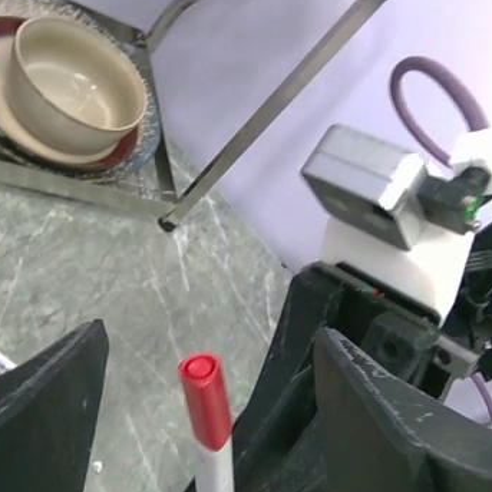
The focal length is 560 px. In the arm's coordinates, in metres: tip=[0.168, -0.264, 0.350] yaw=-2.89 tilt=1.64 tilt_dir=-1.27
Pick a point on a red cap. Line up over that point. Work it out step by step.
Red cap: at (198, 372)
Going straight down, the gripper lands at: (184, 360)
Gap right in the picture ≈ 0.005 m
Gap up in the picture ≈ -0.002 m
Picture right, in the arm's axes = (cos(yaw), sin(yaw)) = (cos(-2.89), sin(-2.89)) = (-0.969, -0.249)
Picture up, in the arm's axes = (-sin(yaw), cos(yaw)) = (0.249, -0.969)
Move = gap right × picture right + gap up × picture up = 0.005 × (-0.969, -0.249) + (-0.002) × (0.249, -0.969) = (-0.005, 0.001) m
Goal = tip + move = (0.168, -0.264) + (-0.005, 0.001) = (0.163, -0.263) m
Distance to move = √((-0.005)² + 0.001²) = 0.005 m
Lined up before moving (within 0.02 m)? 0.005 < 0.02, so yes
